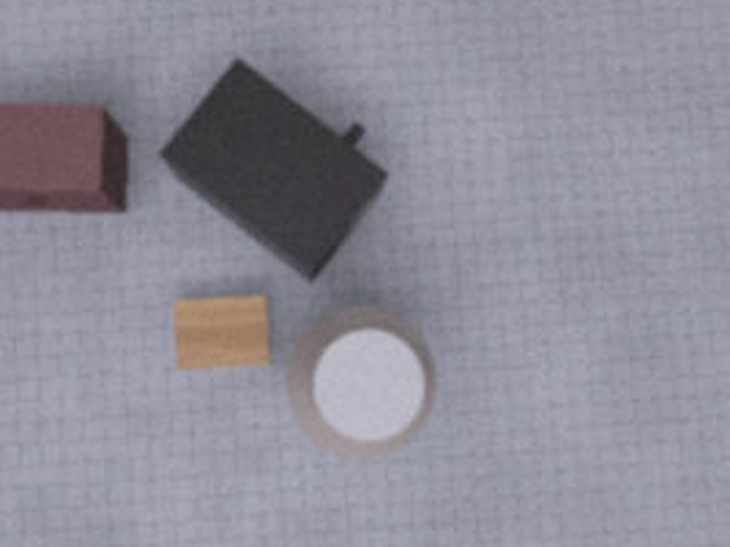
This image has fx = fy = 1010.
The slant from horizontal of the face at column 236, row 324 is 0 deg.
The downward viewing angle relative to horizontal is 84 deg.
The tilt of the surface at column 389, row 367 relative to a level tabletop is 0 deg.
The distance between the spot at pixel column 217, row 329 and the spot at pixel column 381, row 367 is 13.0 cm.
